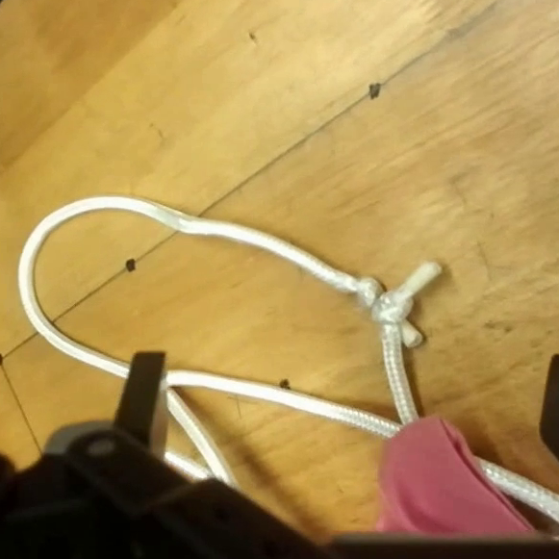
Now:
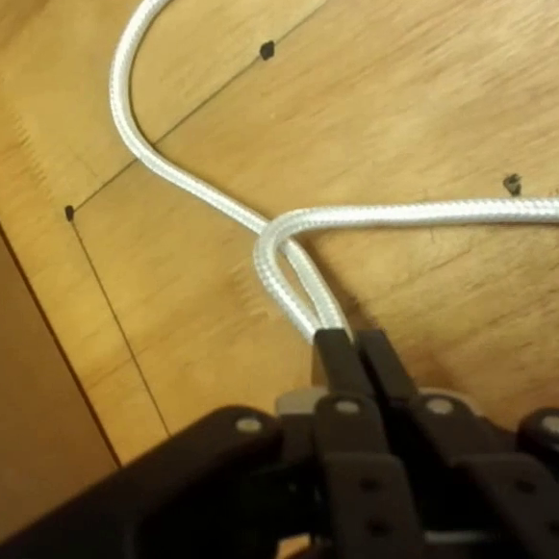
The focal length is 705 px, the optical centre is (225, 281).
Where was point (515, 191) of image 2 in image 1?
[287, 390]
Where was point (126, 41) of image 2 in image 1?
[28, 250]
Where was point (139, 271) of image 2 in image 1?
[50, 409]
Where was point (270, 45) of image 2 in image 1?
[132, 262]
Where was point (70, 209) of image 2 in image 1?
[0, 356]
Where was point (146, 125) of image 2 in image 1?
[48, 307]
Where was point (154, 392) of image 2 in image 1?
hidden
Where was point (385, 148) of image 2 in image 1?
[208, 347]
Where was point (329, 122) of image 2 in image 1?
[172, 323]
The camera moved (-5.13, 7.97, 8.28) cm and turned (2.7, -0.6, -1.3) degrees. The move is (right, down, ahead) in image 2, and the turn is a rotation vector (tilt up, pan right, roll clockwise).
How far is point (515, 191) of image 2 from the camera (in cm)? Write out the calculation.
In image 1: (287, 390)
Lens distortion: small
Without the rotation = (287, 390) rotated by (-2.7, 0.6, 1.3) degrees = (292, 426)
Disparity in y = 426 - 191 = 235 px
Pixels from centre = 426 - 281 = 145 px
Depth = (focal length * move down - pixels from centre * move ahead) / disparity = (705 * 7.97 - 145 * 8.28) / 235 = (5618.85 - 1200.6) / 235 = 4418.25 / 235 = 18.8 cm
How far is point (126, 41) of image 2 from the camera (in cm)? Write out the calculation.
In image 1: (28, 250)
Lens distortion: small
Without the rotation = (28, 250) rotated by (-2.7, 0.6, 1.3) degrees = (37, 279)
Disparity in y = 279 - 41 = 238 px
Pixels from centre = 279 - 281 = -2 px
Depth = (focal length * move down - pixels from centre * move ahead) / disparity = (705 * 7.97 - (-2) * 8.28) / 238 = (5618.85 - (-16.56)) / 238 = 5635.41 / 238 = 23.7 cm
